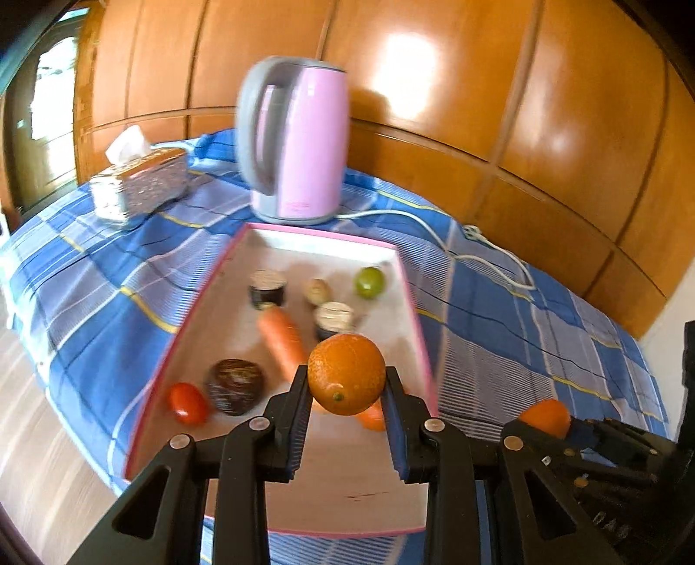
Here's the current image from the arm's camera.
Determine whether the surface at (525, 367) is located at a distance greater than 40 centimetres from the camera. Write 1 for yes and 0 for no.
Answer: 0
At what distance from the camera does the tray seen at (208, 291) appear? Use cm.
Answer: 21.6 centimetres
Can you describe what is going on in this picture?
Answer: A black gripper holds a round orange fruit above a pale tray with a pink rim, where several food-like items are spread out, including a carrot and a red tomato. A pink and grey electric kettle and a tissue box stand behind the tray on a blue patterned cloth. Glossy wooden panelling fills much of the background.
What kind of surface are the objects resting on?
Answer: They are on a surface covered with a blue, white and grey checked cloth with thin yellow lines.
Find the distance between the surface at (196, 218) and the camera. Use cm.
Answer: 35.3 centimetres
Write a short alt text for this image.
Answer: A black gripper holds an orange fruit over a tray of assorted produce, with a pink kettle behind it.
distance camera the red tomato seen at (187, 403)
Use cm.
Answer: 13.8 centimetres
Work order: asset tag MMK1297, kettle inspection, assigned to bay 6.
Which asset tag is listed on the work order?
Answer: MMK1297
